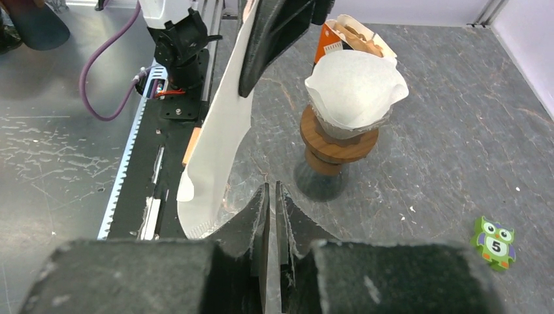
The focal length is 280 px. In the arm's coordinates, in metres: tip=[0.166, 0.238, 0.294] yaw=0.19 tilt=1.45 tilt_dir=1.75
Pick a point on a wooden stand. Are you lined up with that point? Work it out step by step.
Wooden stand: pixel (326, 154)
Spot straight below the gripper: (261, 278)
Offset right in the image ≈ 0.071 m
Offset up in the image ≈ 0.118 m
Image right, in the arm's axes = (cos(yaw), sin(yaw)) = (cos(0.19), sin(0.19)) = (0.982, 0.189)
Image up, in the arm's axes = (-sin(yaw), cos(yaw)) = (-0.189, 0.982)
Move = offset right * image right + offset up * image up = 0.071 * (0.982, 0.189) + 0.118 * (-0.189, 0.982) = (0.047, 0.129) m
New position = tip + move = (0.166, 0.238) + (0.047, 0.129) = (0.213, 0.367) m
Length of the move = sqrt(0.047^2 + 0.129^2) = 0.137 m
Lined up (within 0.02 m)? 0.137 >= 0.02, so no
